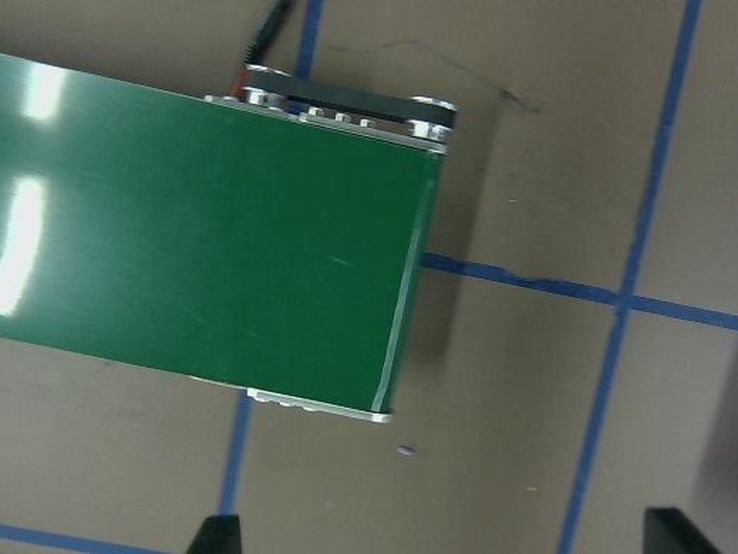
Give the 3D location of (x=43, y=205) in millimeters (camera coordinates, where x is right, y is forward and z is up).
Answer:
(-175, 359, 39)

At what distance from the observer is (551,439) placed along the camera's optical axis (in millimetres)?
452

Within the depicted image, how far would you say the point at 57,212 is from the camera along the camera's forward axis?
36.0cm

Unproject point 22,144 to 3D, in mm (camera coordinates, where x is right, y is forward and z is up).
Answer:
(-184, 356, 71)

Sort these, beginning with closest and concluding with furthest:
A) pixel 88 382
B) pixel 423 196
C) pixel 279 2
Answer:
pixel 423 196
pixel 279 2
pixel 88 382

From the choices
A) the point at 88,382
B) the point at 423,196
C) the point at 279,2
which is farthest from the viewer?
the point at 88,382

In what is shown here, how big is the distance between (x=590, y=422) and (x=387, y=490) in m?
0.149

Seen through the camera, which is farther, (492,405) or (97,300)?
(492,405)

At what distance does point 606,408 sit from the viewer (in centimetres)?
45.0

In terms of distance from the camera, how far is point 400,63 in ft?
1.374

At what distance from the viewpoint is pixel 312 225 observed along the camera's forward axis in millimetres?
362

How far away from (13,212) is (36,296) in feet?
0.153

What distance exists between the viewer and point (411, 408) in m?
0.447

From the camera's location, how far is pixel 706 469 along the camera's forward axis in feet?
1.499

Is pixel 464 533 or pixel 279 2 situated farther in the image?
pixel 464 533

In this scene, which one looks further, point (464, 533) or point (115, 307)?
point (464, 533)

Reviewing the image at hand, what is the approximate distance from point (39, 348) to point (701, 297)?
1.458ft

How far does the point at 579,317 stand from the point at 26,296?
0.339 meters

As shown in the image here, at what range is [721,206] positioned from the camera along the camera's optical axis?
1.424 feet

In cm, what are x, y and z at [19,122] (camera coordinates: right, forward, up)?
(-18.5, 35.4, 8.2)

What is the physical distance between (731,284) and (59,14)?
470 millimetres

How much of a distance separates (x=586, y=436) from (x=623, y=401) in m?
0.036

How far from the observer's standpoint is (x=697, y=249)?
1.435 ft
